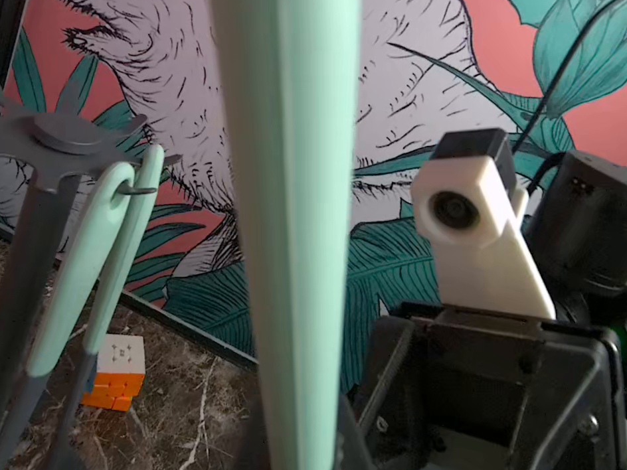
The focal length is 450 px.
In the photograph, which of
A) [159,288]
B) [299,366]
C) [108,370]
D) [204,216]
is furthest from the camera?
[159,288]

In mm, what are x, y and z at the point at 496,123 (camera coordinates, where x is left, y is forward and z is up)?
(-256, 619, 150)

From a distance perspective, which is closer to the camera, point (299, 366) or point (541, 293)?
point (299, 366)

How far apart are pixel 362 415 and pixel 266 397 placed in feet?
0.452

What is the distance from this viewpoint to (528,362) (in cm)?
19.4

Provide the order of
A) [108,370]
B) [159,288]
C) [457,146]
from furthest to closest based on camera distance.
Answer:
1. [159,288]
2. [108,370]
3. [457,146]

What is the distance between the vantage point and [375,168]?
66.3cm

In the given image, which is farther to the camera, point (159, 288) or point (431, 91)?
point (159, 288)

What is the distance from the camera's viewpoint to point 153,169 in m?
0.196

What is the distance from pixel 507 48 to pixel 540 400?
1.740 ft

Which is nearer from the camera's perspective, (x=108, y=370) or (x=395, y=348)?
(x=395, y=348)

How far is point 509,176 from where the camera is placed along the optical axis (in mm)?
188

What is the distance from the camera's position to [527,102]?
0.603 m

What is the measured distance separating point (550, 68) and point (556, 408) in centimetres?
54.8

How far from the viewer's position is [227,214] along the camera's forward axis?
0.717 meters

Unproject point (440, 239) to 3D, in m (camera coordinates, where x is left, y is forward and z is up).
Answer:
(-0.057, 0.204, -0.001)

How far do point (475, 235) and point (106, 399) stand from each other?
0.510m

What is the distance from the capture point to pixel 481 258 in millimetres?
205

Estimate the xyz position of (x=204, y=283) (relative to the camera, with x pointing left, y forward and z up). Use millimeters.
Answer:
(185, 770, -72)

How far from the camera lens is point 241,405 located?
66.7cm

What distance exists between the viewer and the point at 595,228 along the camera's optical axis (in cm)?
23.8

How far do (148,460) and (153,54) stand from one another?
497 millimetres

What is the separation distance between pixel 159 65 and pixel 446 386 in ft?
1.935
